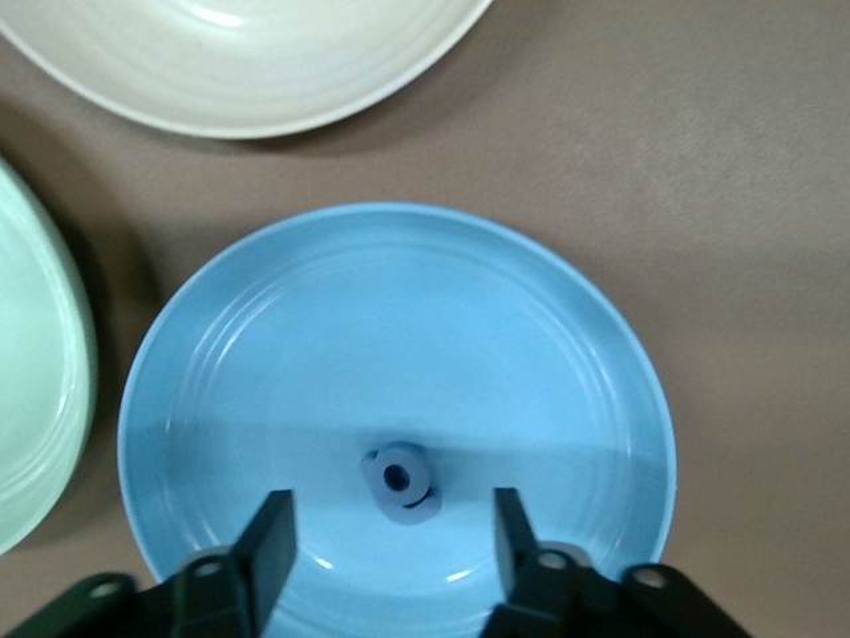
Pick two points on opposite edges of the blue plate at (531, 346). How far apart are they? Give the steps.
Actual span ≈ 19.3 cm
Edges: (120, 420), (670, 420)
Apparent span = 670 − 120 = 550 px
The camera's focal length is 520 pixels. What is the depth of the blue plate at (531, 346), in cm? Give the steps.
Distance = focal length × actual span / apparent span = 520 × 19.3 / 550 = 18.2 cm
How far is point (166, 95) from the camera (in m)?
0.17
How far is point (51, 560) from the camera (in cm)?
23.2
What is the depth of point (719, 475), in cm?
20.4
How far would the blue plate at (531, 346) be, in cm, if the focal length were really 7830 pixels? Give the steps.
Distance = focal length × actual span / apparent span = 7830 × 19.3 / 550 = 274.8 cm
